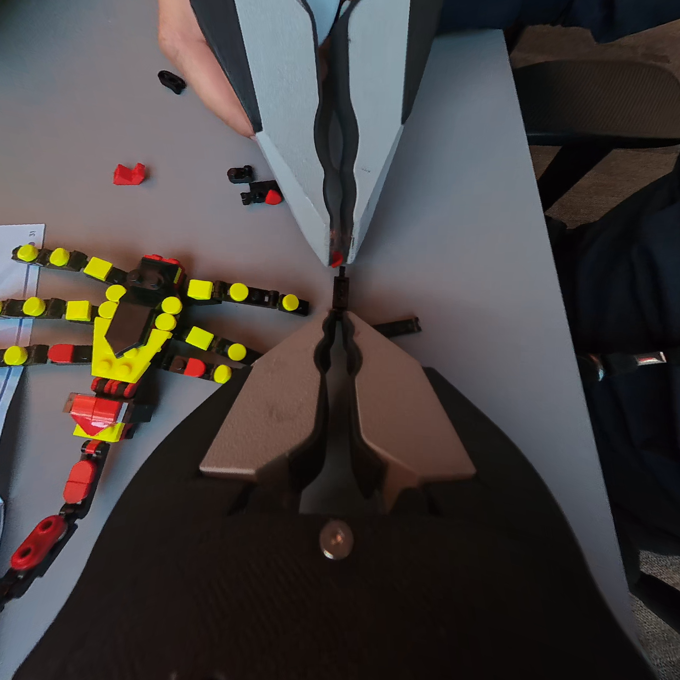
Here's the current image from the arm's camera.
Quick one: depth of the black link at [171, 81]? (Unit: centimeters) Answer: 17.5 centimetres
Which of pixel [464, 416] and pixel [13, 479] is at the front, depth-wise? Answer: Pixel [464, 416]
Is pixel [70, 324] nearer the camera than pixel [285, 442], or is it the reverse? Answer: Pixel [285, 442]
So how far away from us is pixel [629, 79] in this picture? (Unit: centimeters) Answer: 29.6 centimetres
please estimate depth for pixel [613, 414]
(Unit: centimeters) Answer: 23.1 centimetres
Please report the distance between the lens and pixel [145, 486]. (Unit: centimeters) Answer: 6.1 centimetres
